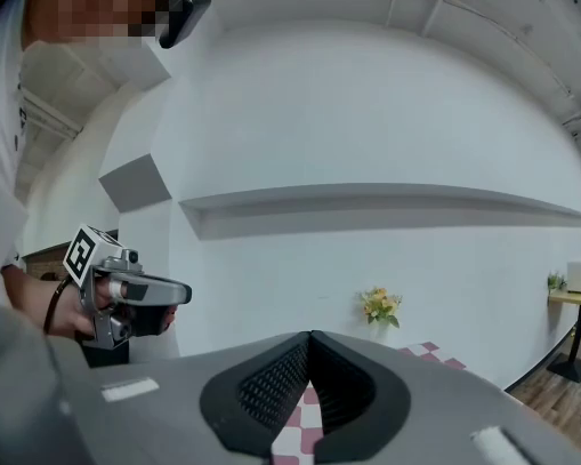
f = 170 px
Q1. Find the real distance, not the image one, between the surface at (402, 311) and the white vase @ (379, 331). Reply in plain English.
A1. A string stretched from the surface at (402, 311) to the white vase @ (379, 331) would measure 17.3 centimetres.

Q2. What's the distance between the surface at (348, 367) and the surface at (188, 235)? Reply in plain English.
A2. The Euclidean distance from the surface at (348, 367) to the surface at (188, 235) measures 84.2 centimetres.

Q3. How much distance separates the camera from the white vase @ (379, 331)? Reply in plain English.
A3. The white vase @ (379, 331) appears at a camera distance of 56.0 centimetres.

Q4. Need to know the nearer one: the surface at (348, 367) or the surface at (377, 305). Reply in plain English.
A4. Of the surface at (348, 367) and the surface at (377, 305), the one in front from the camera's view is the surface at (348, 367).

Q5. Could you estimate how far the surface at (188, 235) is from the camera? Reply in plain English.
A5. The camera sees the surface at (188, 235) at a depth of 74.7 centimetres.

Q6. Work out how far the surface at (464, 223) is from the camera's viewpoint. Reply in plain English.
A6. The camera is separated from the surface at (464, 223) by 64.0 centimetres.

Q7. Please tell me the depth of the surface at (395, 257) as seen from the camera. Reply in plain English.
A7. The depth at the surface at (395, 257) is 67.5 centimetres.

